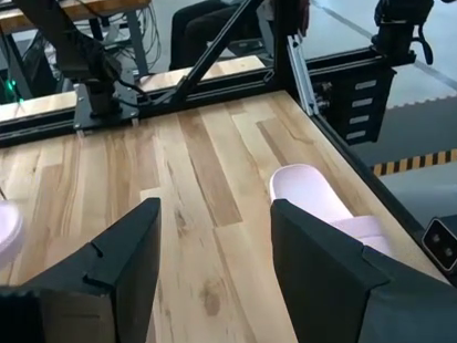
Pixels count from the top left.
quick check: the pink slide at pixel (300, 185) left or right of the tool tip right
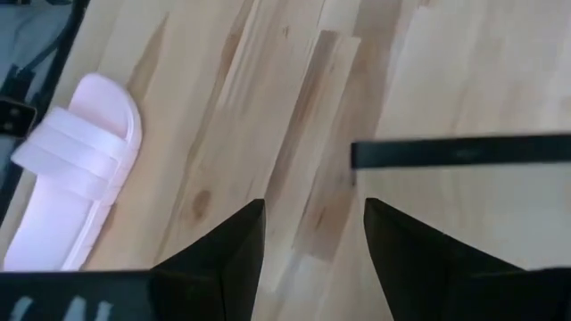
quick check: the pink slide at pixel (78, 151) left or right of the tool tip left
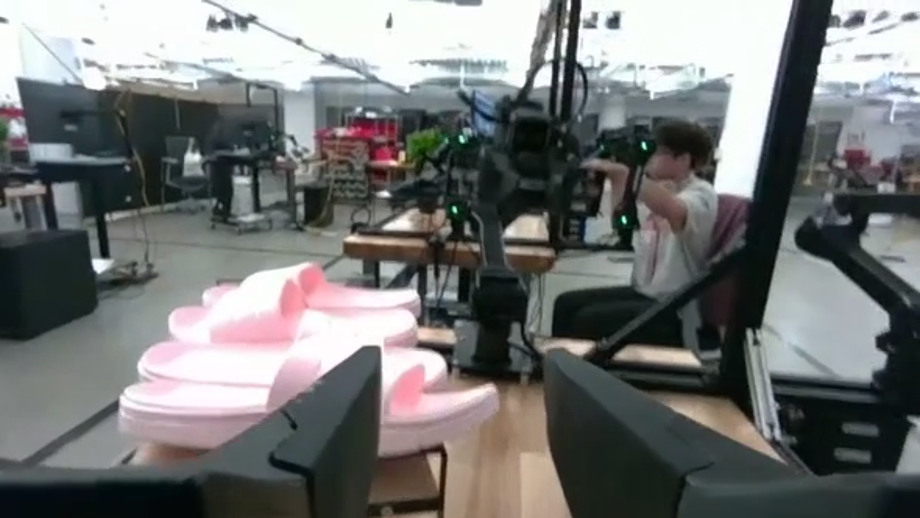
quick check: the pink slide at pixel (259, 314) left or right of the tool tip left
